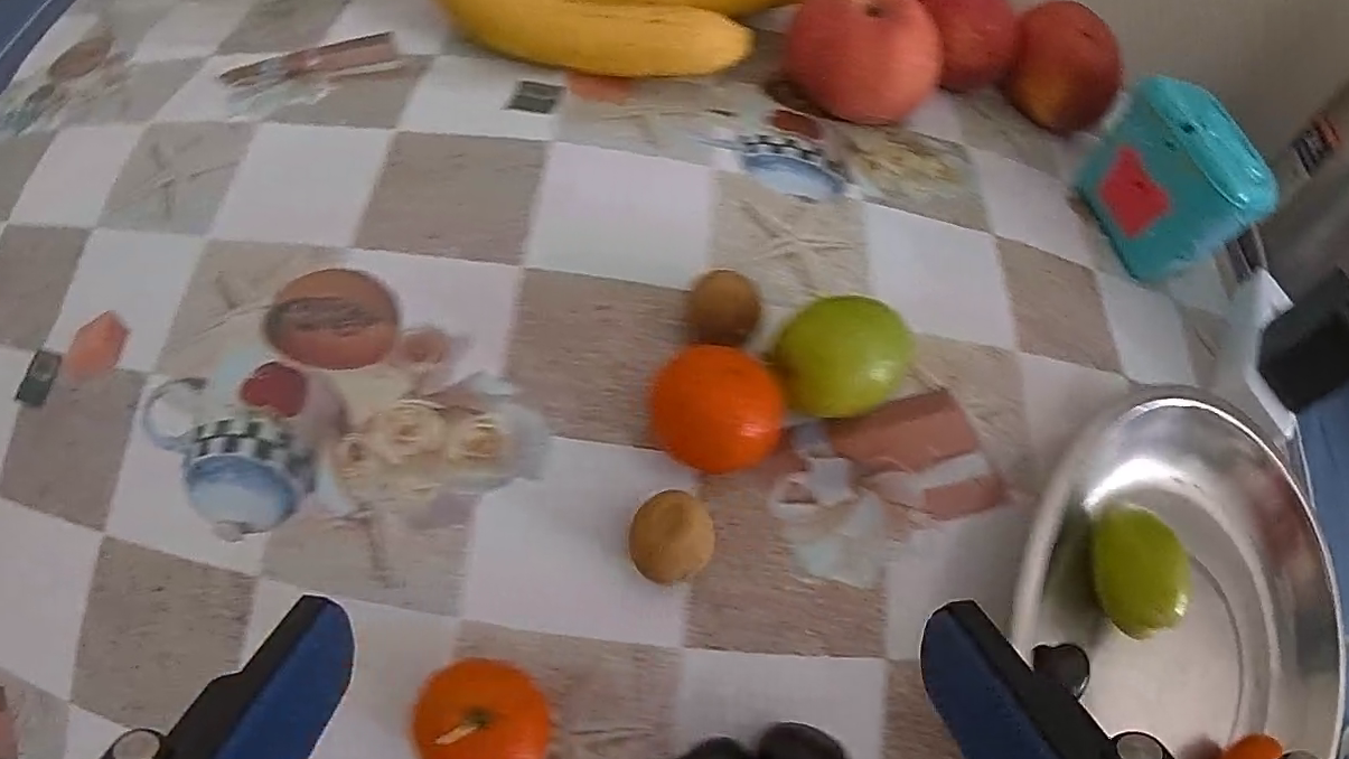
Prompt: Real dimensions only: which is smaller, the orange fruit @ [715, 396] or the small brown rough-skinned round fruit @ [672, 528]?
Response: the small brown rough-skinned round fruit

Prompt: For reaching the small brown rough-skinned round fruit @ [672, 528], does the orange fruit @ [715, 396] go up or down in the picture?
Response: down

